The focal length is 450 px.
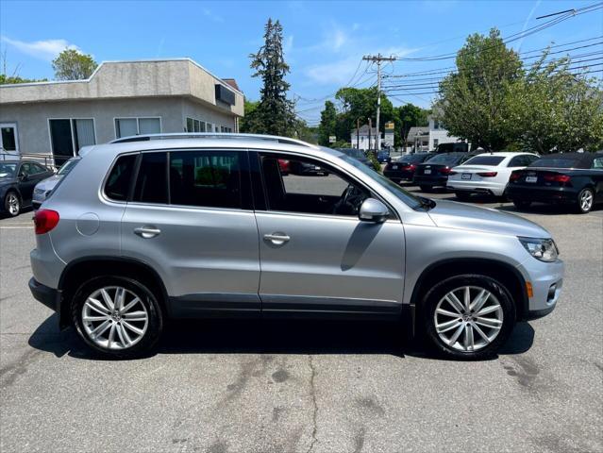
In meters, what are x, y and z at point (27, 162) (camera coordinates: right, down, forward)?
(-8.21, -1.91, 13.58)

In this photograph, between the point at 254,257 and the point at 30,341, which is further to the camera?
the point at 30,341

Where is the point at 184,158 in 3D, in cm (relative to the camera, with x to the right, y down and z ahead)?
(-98, -57, 379)

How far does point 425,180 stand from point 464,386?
14230mm

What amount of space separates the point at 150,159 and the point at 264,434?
7.66 feet

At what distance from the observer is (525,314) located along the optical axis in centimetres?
375

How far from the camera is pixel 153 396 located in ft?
10.9

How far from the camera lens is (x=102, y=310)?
12.5ft

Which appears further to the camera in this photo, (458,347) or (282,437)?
(458,347)

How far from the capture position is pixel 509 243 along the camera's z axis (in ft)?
11.9

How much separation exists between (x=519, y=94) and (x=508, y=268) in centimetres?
2152

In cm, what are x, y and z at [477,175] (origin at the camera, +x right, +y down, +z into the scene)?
(534, -156, 1370)

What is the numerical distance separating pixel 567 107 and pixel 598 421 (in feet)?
64.0

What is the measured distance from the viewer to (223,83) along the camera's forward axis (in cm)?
2609

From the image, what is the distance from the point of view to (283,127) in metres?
36.6

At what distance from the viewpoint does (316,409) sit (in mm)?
3141

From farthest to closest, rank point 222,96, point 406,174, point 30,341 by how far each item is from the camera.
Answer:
point 222,96 → point 406,174 → point 30,341

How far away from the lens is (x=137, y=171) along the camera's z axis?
3785 mm

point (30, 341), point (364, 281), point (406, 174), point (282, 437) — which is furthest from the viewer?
point (406, 174)

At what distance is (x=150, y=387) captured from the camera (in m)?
3.44

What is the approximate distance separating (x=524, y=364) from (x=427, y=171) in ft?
45.0

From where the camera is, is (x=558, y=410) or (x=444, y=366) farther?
(x=444, y=366)

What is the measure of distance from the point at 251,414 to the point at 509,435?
1.66m
